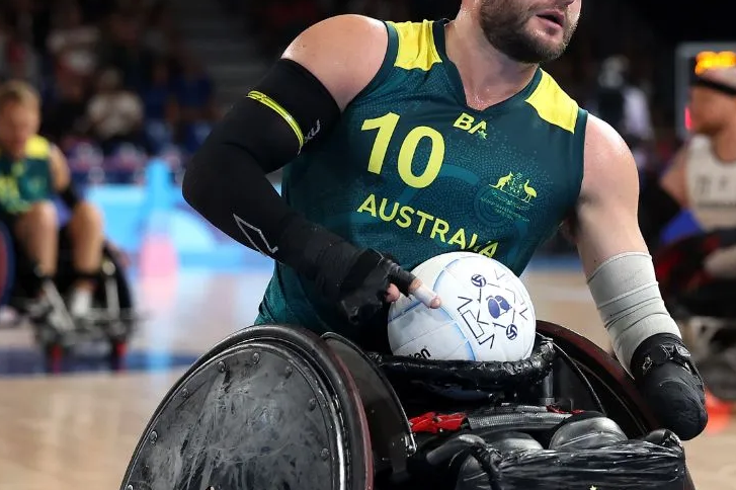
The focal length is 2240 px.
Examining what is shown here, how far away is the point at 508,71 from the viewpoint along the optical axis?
4.58 meters

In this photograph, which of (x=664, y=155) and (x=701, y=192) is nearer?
(x=701, y=192)

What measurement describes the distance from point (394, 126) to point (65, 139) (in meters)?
19.0

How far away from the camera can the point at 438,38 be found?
4.63 metres

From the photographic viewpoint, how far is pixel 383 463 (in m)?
4.08

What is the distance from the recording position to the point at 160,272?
859 inches

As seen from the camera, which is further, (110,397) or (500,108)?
(110,397)

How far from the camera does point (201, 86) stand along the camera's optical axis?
81.8ft

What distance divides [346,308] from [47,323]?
28.9 feet

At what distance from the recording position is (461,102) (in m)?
4.56

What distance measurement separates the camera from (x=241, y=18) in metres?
28.7

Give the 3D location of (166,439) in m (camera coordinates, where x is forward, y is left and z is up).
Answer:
(4.34, 0.39, -0.38)

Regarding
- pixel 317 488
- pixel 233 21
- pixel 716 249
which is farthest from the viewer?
pixel 233 21

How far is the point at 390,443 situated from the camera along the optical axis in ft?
13.4

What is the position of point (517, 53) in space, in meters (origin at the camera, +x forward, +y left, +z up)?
(4.50, -0.30, 0.38)

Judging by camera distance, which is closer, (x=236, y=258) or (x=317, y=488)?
(x=317, y=488)

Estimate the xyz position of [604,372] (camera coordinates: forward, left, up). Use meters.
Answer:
(4.54, -0.48, -0.26)

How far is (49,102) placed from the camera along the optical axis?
2374 centimetres

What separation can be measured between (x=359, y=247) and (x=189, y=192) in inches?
14.1

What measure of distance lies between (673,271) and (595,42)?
725 inches

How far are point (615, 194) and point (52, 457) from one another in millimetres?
4722

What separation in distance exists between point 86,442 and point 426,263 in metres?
5.22

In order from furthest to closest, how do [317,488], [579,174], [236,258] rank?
[236,258]
[579,174]
[317,488]
